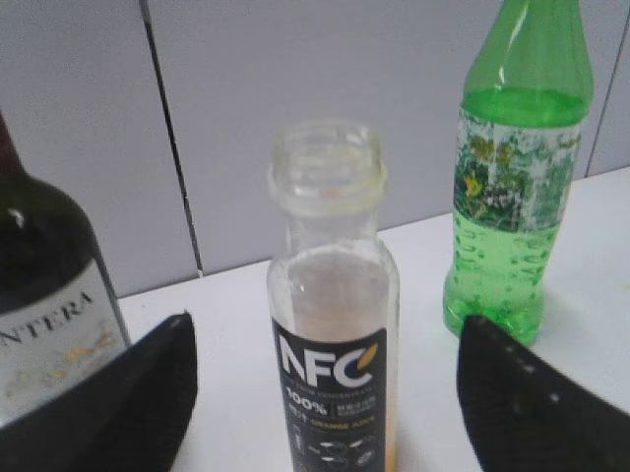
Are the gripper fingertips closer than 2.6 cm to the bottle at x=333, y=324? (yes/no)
No.
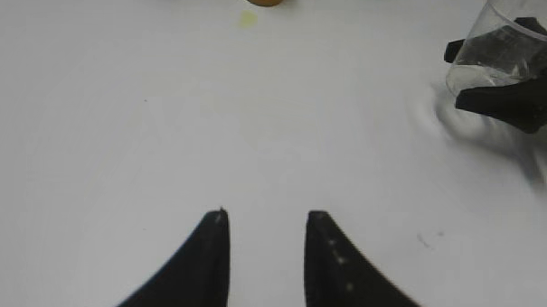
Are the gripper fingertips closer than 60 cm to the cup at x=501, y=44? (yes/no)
Yes.
